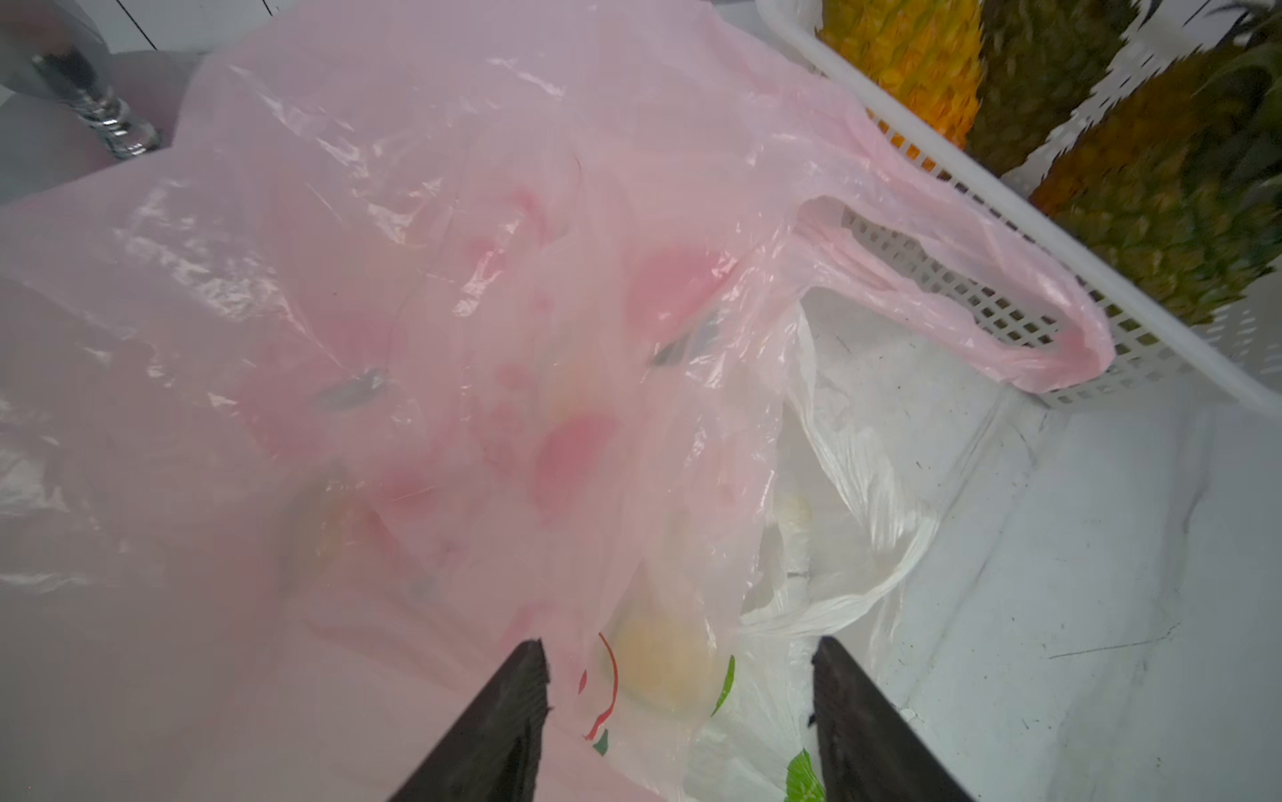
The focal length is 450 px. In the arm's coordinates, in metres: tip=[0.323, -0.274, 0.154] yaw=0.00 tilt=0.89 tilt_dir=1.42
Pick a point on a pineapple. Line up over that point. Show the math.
Pineapple: at (910, 43)
Going straight down, the gripper lands at: (608, 628)
Gap right in the picture ≈ 0.148 m
Gap up in the picture ≈ 0.279 m
Picture right, in the arm's axes = (cos(yaw), sin(yaw)) = (cos(0.00), sin(0.00)) = (1.000, 0.000)
Picture up, in the arm's axes = (-sin(yaw), cos(yaw)) = (0.000, 1.000)
Move = gap right * picture right + gap up * picture up = 0.148 * (1.000, 0.000) + 0.279 * (0.000, 1.000) = (0.148, 0.279) m
New position = tip + move = (0.323, -0.274) + (0.148, 0.279) = (0.471, 0.005) m
Length of the move = sqrt(0.148^2 + 0.279^2) = 0.316 m
Lined up already (within 0.02 m)? 0.316 >= 0.02, so no
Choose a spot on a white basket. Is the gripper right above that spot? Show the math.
White basket: at (1164, 357)
Going straight down, the gripper lands at: (608, 628)
Gap right in the picture ≈ 0.268 m
Gap up in the picture ≈ 0.116 m
Picture right, in the arm's axes = (cos(yaw), sin(yaw)) = (cos(0.00), sin(0.00)) = (1.000, 0.000)
Picture up, in the arm's axes = (-sin(yaw), cos(yaw)) = (0.000, 1.000)
Move = gap right * picture right + gap up * picture up = 0.268 * (1.000, 0.000) + 0.116 * (0.000, 1.000) = (0.268, 0.116) m
New position = tip + move = (0.323, -0.274) + (0.268, 0.116) = (0.591, -0.158) m
Length of the move = sqrt(0.268^2 + 0.116^2) = 0.292 m
Lined up (within 0.02 m)? 0.292 >= 0.02, so no
